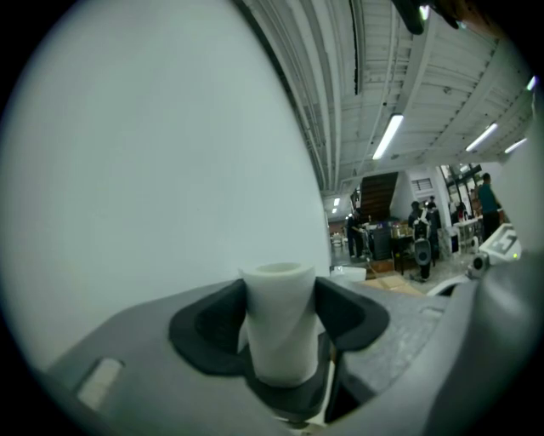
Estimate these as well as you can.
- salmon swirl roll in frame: No.
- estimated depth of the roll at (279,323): 8.8 centimeters.
